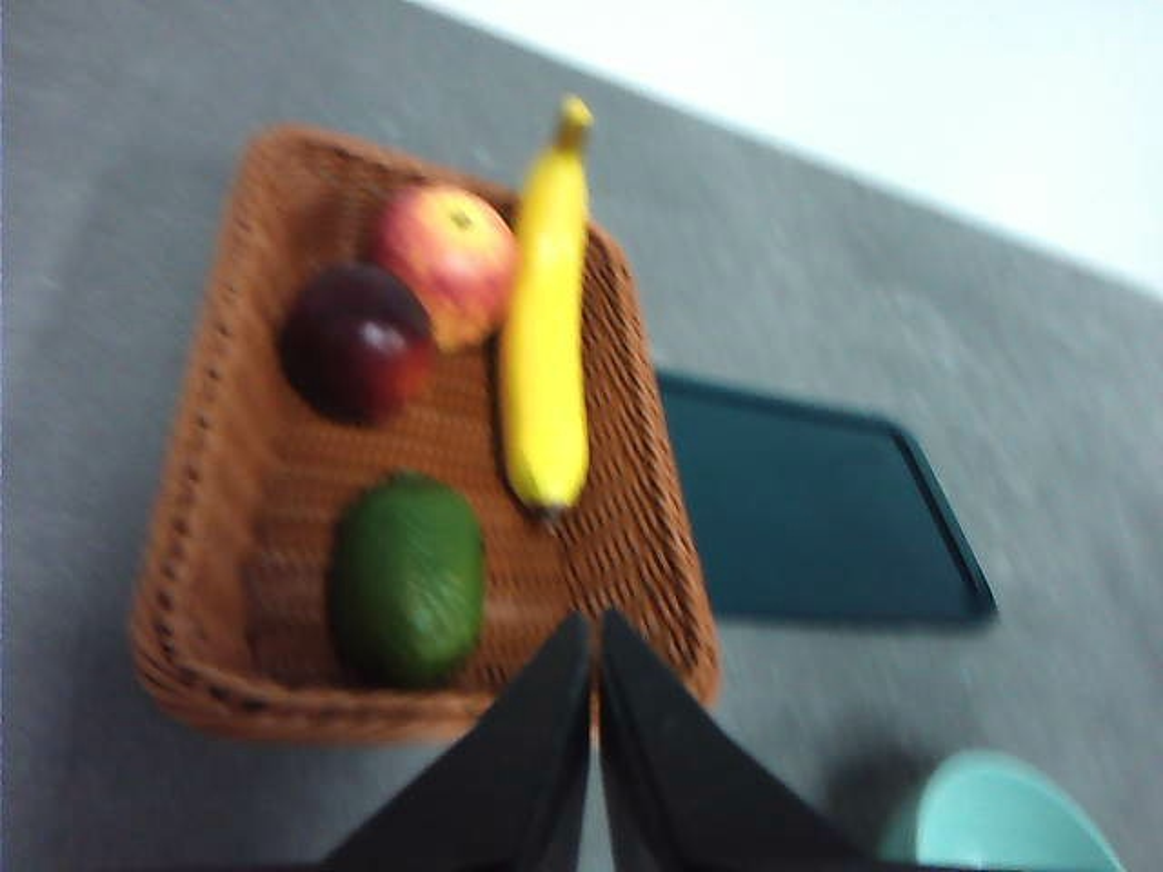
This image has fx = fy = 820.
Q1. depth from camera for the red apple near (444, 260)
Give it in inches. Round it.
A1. 14 inches

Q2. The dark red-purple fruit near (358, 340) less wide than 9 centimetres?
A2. Yes

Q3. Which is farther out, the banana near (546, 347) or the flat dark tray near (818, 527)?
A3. The flat dark tray

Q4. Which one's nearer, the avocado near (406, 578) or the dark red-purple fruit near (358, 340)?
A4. The avocado

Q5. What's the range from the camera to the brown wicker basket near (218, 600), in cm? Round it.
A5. 27 centimetres

